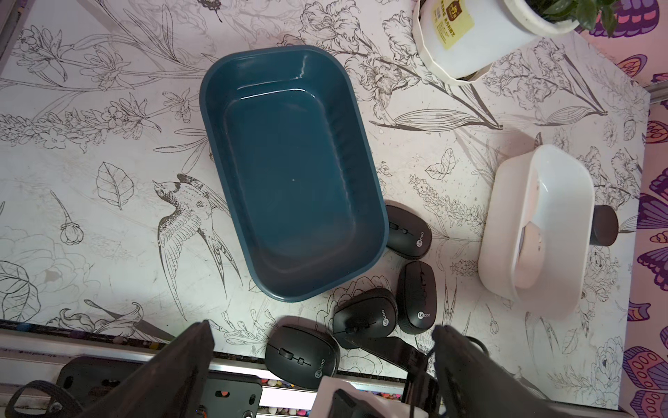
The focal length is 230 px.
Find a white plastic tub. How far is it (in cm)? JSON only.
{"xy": [564, 205], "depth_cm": 41.4}
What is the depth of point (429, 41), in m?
0.36
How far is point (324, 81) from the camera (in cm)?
29.4
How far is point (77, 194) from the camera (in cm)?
24.4
